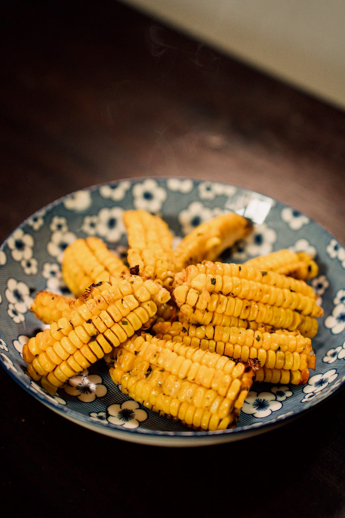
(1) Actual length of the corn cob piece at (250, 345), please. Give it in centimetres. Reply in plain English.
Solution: Physically, the corn cob piece at (250, 345) is about 8.8 centimetres in length.
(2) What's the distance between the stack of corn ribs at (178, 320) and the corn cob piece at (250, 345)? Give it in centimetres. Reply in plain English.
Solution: The corn cob piece at (250, 345) lies at a distance from the stack of corn ribs at (178, 320) of about 4.2 centimetres.
